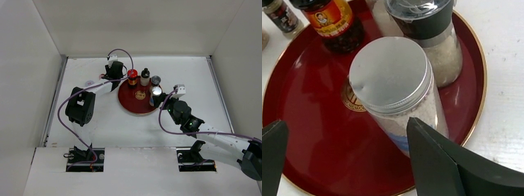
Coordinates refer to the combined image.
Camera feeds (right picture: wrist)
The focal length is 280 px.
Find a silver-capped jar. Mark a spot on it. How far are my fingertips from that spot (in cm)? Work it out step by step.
Where the fingertips would meet: at (346, 125), depth ~ 14.9 cm
Silver-capped jar: at (393, 83), depth ~ 18.8 cm
Ahead = object depth - fingertip depth = 18.8 - 14.9 = 3.9 cm
Right of the fingertips ~ 3.0 cm
Down from the fingertips ~ -2.3 cm
Straight-line distance = sqrt(ahead**2 + right**2 + down**2) = sqrt(3.9**2 + 3.0**2 + (-2.3)**2) = 5.4 cm
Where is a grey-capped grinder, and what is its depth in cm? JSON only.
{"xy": [422, 9], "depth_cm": 23.3}
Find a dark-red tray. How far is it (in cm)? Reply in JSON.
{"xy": [312, 151], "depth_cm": 36.1}
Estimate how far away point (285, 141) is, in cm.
14.5
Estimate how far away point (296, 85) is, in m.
0.43
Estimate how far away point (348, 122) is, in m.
0.36
